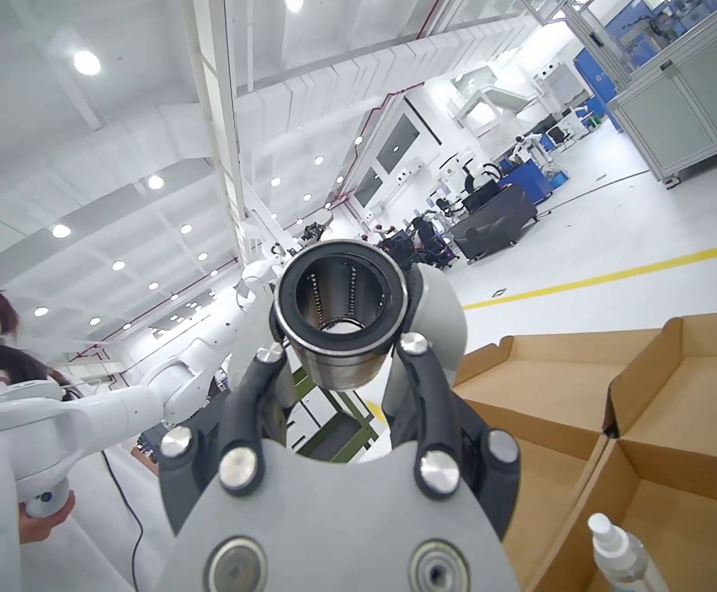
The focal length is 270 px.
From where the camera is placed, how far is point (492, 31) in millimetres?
4365

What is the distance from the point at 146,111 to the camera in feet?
8.45

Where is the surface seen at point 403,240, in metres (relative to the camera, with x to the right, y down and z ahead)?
(1.048, -0.842, 4.765)

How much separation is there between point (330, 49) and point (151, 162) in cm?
267.5

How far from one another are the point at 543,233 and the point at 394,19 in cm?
356.2

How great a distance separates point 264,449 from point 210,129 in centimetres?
403.0

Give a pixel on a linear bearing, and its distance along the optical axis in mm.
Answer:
(339, 314), 145 mm

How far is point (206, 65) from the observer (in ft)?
8.07

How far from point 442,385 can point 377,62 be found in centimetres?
488.6

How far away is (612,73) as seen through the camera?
1732mm

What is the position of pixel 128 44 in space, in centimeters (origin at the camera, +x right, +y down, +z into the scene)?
(-189.1, -216.4, 217.5)

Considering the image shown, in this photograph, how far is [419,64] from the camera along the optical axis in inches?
166.85

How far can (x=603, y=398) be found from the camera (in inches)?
13.51

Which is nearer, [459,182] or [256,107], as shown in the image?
[256,107]

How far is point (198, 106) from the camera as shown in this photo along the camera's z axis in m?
2.88

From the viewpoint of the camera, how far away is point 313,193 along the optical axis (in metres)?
6.84

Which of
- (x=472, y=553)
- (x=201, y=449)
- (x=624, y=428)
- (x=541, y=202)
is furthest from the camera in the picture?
(x=541, y=202)

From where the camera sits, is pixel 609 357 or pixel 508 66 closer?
pixel 609 357
